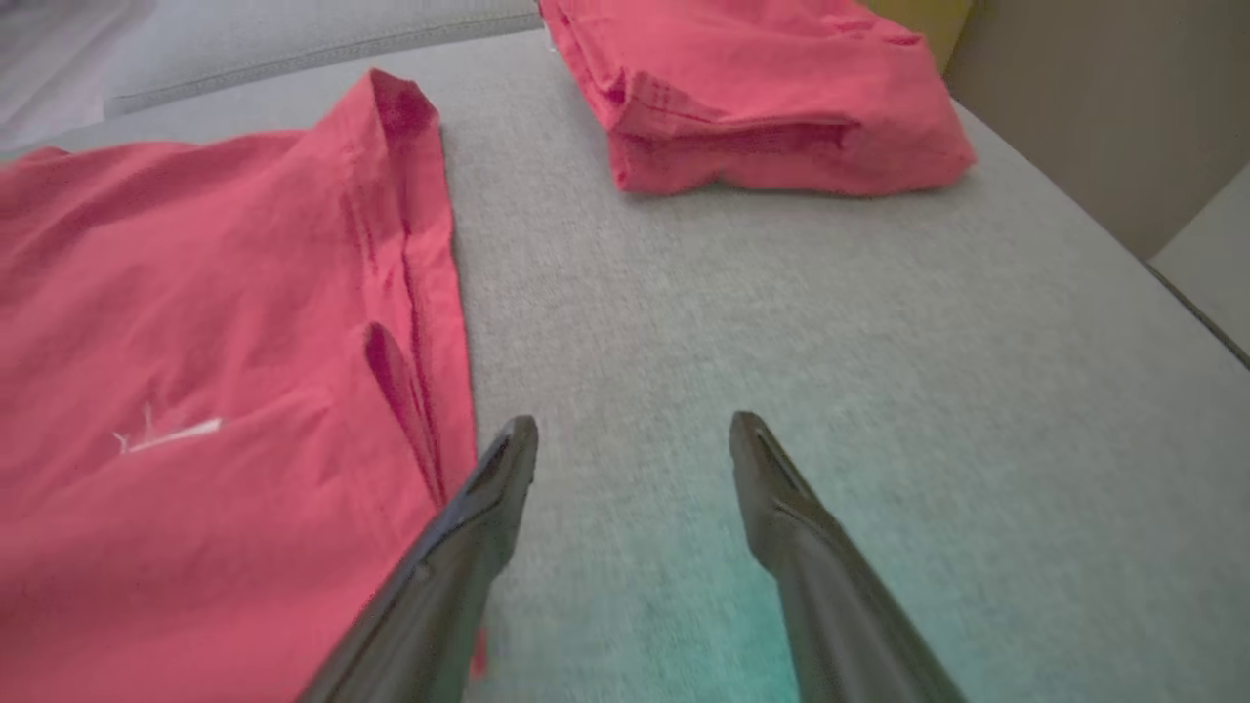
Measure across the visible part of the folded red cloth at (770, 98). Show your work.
True size ≈ 14.4 cm
Edge pixels: (585, 98), (948, 98)
Apparent size = 948 - 585 = 363 px
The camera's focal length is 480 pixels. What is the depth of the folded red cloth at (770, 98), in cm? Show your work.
Depth = focal length · true size / apparent size = 480 · 14.4 / 363 = 19.0 cm
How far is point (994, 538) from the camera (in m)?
0.122
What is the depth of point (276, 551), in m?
0.114
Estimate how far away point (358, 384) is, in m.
0.125
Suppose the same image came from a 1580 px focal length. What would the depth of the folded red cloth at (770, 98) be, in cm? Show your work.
Depth = focal length · true size / apparent size = 1580 · 14.4 / 363 = 62.7 cm
